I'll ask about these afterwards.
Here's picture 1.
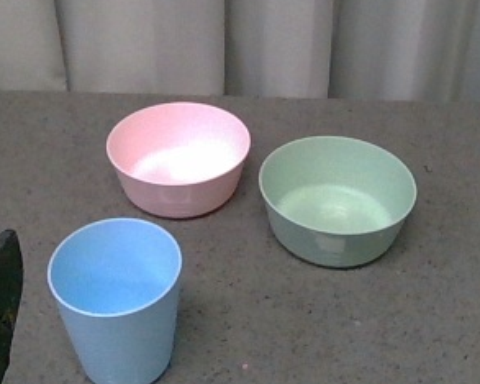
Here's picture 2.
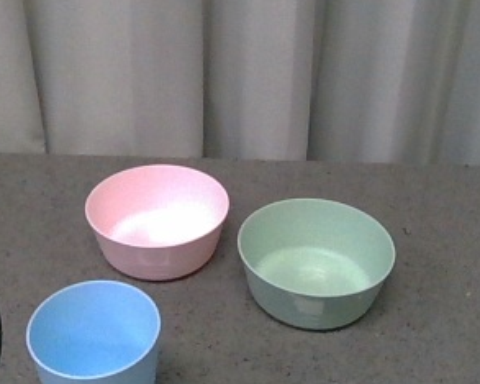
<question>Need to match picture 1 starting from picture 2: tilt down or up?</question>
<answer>down</answer>
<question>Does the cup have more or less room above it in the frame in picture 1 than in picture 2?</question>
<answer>less</answer>
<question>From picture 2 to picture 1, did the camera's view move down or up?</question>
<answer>down</answer>
